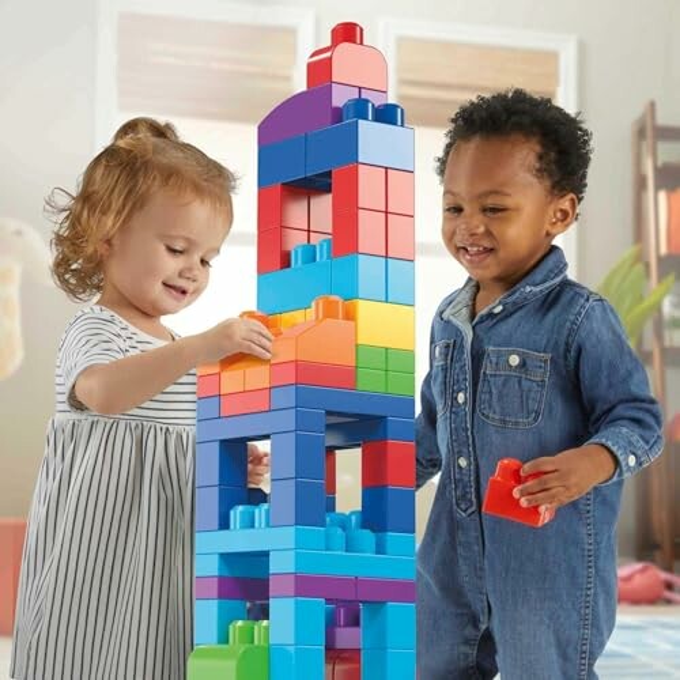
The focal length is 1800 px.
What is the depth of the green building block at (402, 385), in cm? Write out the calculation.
Edge pixels: (385, 384), (414, 384)
Physical size ≈ 2.7 cm
Apparent size = 414 − 385 = 29 px
Depth = focal length × physical size / apparent size = 1800 × 2.7 / 29 = 167.6 cm
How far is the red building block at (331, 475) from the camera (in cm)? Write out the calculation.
Edge pixels: (331, 449), (330, 495)
Physical size ≈ 4.6 cm
Apparent size = √((331 − 330)² + (495 − 449)²) = 46 px
Depth = focal length × physical size / apparent size = 1800 × 4.6 / 46 = 180.0 cm
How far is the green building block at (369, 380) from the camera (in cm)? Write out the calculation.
Edge pixels: (356, 380), (386, 380)
Physical size ≈ 2.7 cm
Apparent size = 386 − 356 = 30 px
Depth = focal length × physical size / apparent size = 1800 × 2.7 / 30 = 162.0 cm
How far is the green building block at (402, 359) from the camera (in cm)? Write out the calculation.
Edge pixels: (385, 361), (414, 361)
Physical size ≈ 2.7 cm
Apparent size = 414 − 385 = 29 px
Depth = focal length × physical size / apparent size = 1800 × 2.7 / 29 = 167.6 cm
